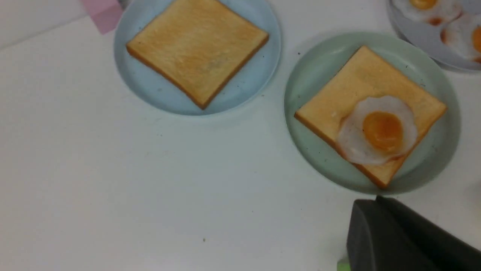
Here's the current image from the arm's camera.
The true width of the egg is 8.6 centimetres.
